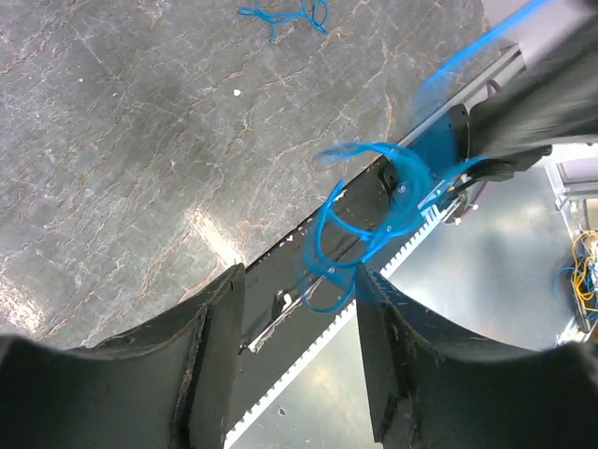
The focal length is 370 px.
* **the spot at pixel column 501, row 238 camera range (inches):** 23.4
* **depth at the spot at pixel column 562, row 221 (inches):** 27.5
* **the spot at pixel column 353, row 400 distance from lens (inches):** 17.2
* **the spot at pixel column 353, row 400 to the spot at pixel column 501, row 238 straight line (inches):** 14.1
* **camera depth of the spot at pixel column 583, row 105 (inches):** 3.9
